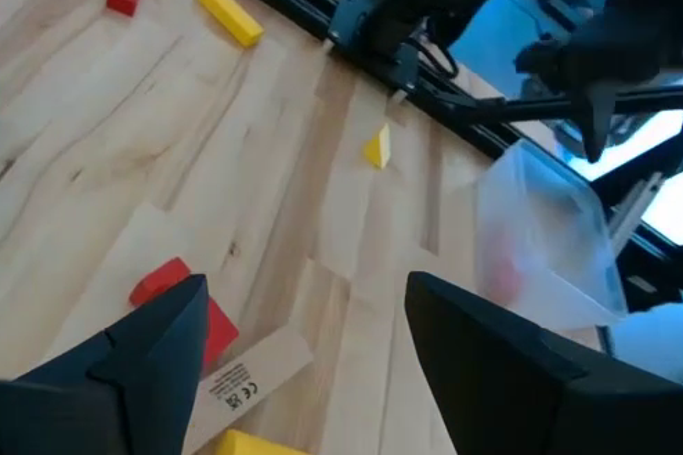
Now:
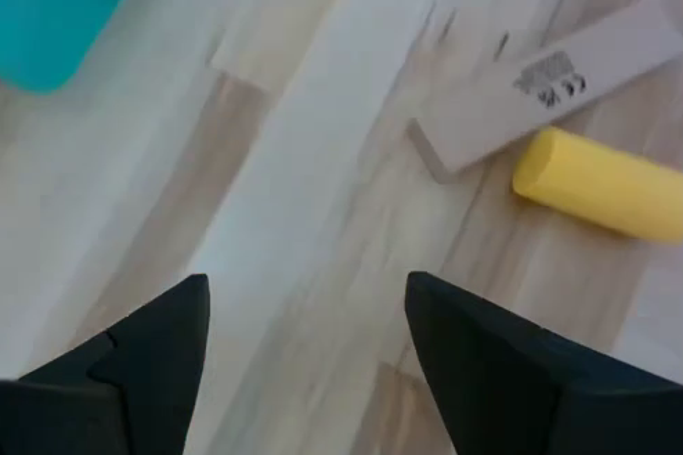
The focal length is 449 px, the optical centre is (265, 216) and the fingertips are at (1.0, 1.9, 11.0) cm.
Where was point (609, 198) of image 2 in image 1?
out of view
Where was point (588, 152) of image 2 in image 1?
[257, 447]
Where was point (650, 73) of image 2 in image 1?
[296, 375]
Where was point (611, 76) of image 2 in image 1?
[272, 382]
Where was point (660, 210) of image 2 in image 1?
out of view
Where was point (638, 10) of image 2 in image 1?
[285, 333]
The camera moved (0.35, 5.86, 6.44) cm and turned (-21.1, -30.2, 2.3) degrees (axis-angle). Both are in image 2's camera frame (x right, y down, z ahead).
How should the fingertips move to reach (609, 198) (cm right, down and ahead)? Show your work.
Match in image 1: out of view, so can't triangulate
Depth: about 17.2 cm
Right of the camera = (x - centre x) * depth / focal length = (609 - 265) * 17.2 / 449 = 13.2 cm
Down from the camera = (y - centre y) * depth / focal length = (198 - 216) * 17.2 / 449 = -0.7 cm
From the fingertips = (right, down, depth) - fingertips = (13.2, -0.7, 17.2) - (1.0, 1.9, 11.0) = (12.2, -2.6, 6.2) cm
Between the fingers? no
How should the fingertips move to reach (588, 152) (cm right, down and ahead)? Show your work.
Match in image 1: (257, 447)
Lens distortion: small
With the camera's turn undone = (257, 447) rotated by (21.1, 30.2, -2.3) degrees = (511, 274)
Disparity in y = 274 - 152 = 122 px
Pixels from centre = 274 - 216 = 58 px
Depth = (focal length * move down - pixels from centre * move ahead) / disparity = (449 * 5.86 - 58 * 6.44) / 122 = (2631.14 - 373.52) / 122 = 2257.62 / 122 = 18.5 cm
Right of the camera: about 13.5 cm
Down from the camera: about -2.7 cm
From the fingertips = (right, down, depth) - fingertips = (13.5, -2.7, 18.5) - (1.0, 1.9, 11.0) = (12.5, -4.6, 7.5) cm
Between the fingers? no
